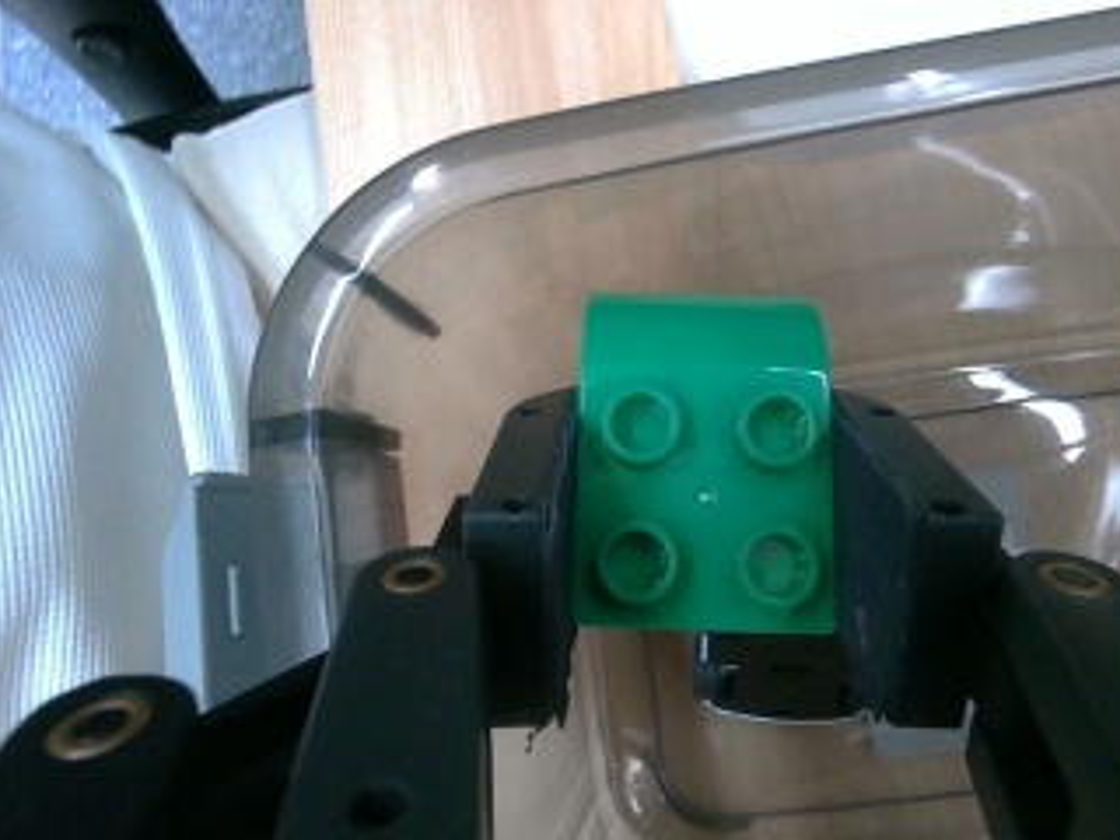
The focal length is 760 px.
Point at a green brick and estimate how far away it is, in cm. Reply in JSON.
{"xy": [701, 446], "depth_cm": 10.2}
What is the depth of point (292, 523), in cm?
9.8
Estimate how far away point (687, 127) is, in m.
0.10
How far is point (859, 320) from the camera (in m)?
0.22
